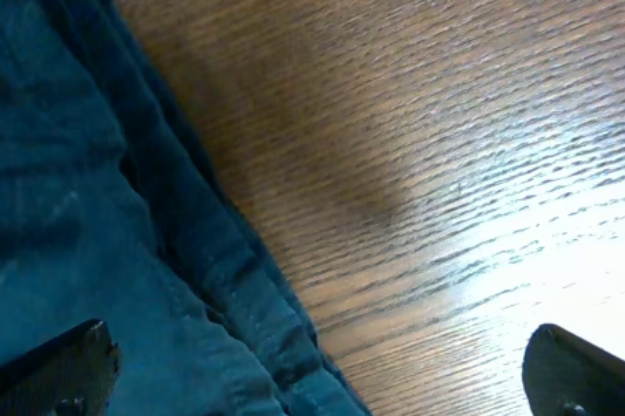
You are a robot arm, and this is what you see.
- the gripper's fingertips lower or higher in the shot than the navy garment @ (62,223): lower
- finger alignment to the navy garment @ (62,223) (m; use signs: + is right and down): -0.07, -0.01
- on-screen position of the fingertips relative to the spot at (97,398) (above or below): above
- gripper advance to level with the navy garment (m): 0.03
